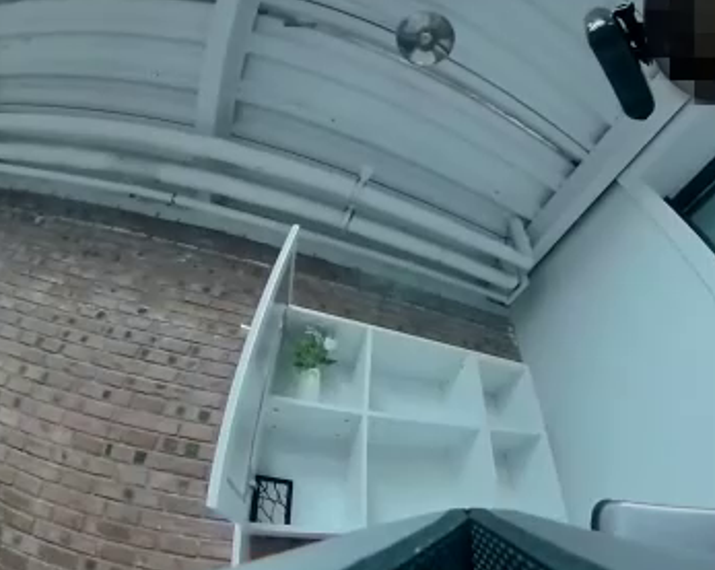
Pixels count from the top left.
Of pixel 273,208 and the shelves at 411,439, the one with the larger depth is pixel 273,208.
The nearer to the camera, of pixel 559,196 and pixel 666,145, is pixel 666,145.
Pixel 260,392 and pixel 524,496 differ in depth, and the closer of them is pixel 260,392.
